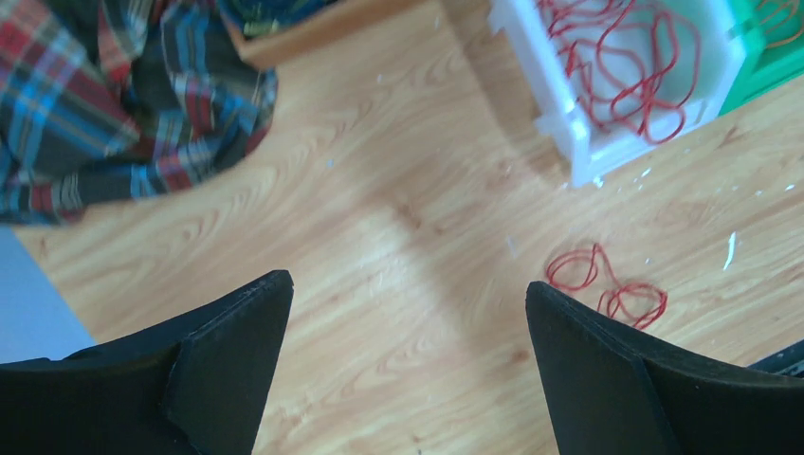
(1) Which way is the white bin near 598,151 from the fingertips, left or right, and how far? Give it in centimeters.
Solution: Right 14.1 cm.
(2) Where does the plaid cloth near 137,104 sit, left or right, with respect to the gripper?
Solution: Left.
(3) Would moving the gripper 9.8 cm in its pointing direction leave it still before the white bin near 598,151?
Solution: Yes.
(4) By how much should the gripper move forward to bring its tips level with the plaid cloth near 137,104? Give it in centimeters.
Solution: About 20.8 cm.
